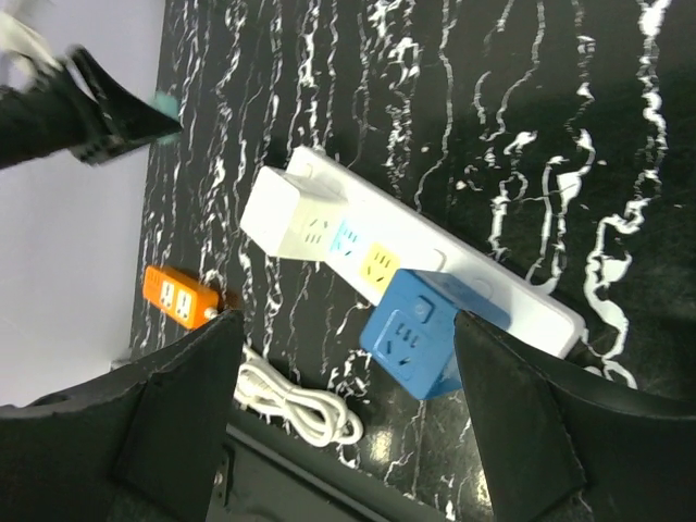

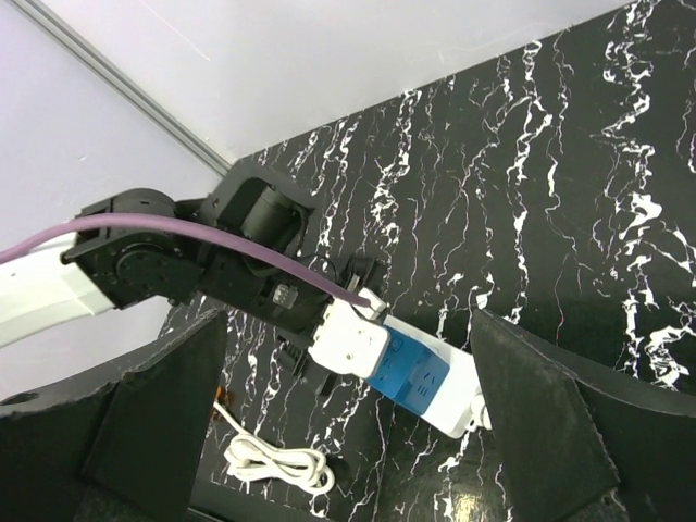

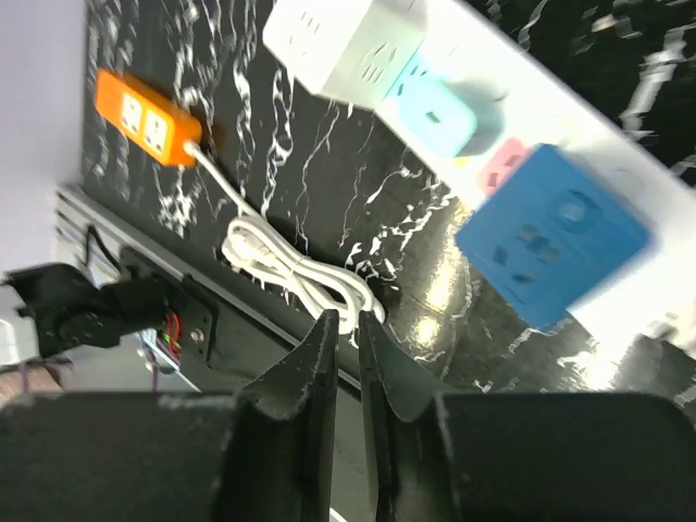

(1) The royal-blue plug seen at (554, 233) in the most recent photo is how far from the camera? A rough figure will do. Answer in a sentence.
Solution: Seen from the camera, the royal-blue plug seen at (554, 233) in the most recent photo lies at a depth of 174 mm.
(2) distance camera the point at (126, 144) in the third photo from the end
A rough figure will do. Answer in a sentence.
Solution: The range from the camera to the point at (126, 144) in the third photo from the end is 431 mm.
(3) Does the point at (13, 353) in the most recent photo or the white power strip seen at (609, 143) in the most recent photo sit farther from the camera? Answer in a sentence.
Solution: Of the point at (13, 353) in the most recent photo and the white power strip seen at (609, 143) in the most recent photo, the one sitting further away is the point at (13, 353) in the most recent photo.
